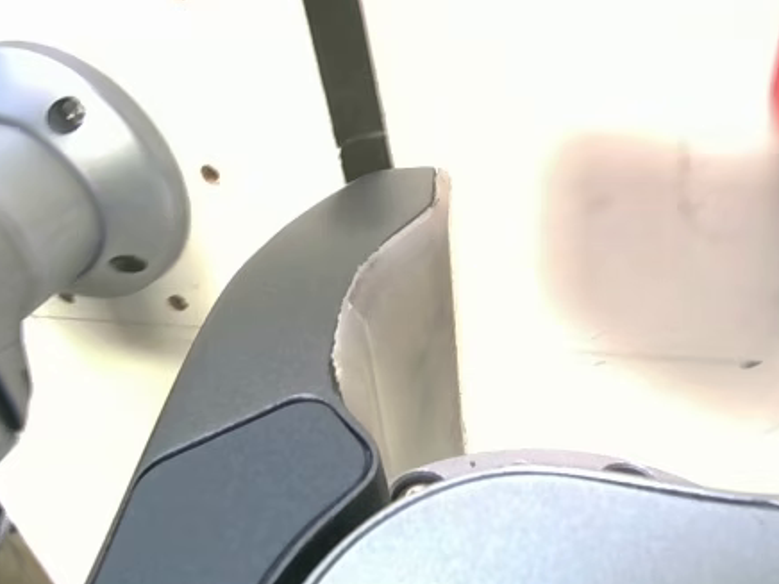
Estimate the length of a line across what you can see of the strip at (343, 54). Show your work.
Actual size ≈ 1.8 cm
Edges: (317, 60), (370, 48)
Size in the image = sqrt((370 - 317)^2 + (60 - 48)^2) = 54 px
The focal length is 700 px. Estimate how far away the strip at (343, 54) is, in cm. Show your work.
Depth = focal length * actual size / size in the image = 700 * 1.8 / 54 = 23.3 cm
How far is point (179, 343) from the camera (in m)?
0.310
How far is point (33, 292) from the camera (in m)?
0.225
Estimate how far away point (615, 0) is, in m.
0.190
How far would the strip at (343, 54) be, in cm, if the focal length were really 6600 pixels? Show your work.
Depth = focal length * actual size / size in the image = 6600 * 1.8 / 54 = 220.0 cm
